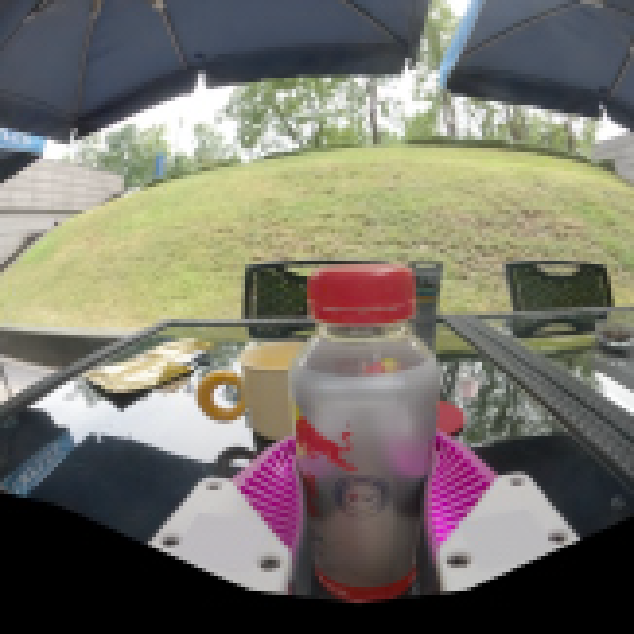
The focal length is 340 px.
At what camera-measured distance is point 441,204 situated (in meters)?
3.717

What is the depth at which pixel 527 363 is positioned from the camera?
1.525 ft

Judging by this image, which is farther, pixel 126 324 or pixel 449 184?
pixel 449 184

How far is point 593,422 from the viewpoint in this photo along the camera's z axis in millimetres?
265

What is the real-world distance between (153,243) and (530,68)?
445.8cm

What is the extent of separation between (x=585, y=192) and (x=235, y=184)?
16.638ft

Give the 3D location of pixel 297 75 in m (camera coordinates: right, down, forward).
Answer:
(-0.152, -1.330, 1.548)

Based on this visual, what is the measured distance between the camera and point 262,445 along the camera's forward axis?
1.064 ft

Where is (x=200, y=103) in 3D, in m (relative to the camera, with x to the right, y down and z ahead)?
(-1.896, -3.181, 4.209)

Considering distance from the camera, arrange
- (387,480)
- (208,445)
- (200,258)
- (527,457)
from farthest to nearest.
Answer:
1. (200,258)
2. (208,445)
3. (527,457)
4. (387,480)

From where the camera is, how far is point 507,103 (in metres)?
1.482

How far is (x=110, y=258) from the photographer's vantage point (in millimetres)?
4074

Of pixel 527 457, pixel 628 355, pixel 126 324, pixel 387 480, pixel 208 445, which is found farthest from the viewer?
pixel 126 324

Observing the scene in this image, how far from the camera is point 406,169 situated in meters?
4.101

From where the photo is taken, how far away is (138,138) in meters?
4.578

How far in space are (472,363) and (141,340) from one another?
2.320ft

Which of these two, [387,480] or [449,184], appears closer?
[387,480]

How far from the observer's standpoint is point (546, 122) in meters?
3.504

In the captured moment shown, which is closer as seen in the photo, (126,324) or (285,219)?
(126,324)

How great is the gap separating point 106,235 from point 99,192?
4.382ft

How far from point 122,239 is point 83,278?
82.6 centimetres

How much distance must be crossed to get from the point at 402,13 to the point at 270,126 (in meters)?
3.702

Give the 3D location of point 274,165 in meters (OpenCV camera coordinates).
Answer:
(-0.665, -2.167, 4.554)
